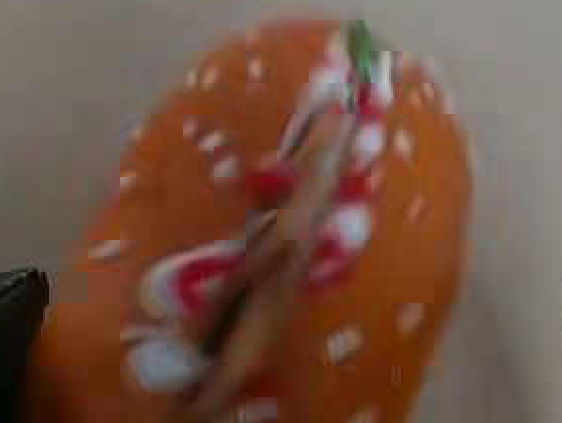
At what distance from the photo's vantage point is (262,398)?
7.5 centimetres

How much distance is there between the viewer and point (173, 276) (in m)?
0.080

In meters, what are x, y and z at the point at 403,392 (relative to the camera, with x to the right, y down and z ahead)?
(0.013, 0.020, 0.086)

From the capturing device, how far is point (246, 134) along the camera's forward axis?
0.088 m

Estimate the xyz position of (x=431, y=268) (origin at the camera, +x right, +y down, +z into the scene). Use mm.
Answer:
(17, 7, 91)

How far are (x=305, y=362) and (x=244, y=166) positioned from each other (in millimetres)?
23

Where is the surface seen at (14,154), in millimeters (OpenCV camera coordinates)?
(-43, -9, 124)

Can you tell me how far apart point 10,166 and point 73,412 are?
0.057 metres

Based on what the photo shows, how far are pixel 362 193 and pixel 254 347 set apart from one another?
21 millimetres

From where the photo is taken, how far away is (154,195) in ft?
0.289

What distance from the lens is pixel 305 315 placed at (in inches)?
3.04

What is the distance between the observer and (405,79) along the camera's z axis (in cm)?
9.8

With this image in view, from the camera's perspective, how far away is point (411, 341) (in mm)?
86

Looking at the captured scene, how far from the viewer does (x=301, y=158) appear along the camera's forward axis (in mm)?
86

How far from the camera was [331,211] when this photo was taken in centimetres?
8.3

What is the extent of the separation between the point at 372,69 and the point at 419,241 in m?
0.021

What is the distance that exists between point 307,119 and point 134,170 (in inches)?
0.88
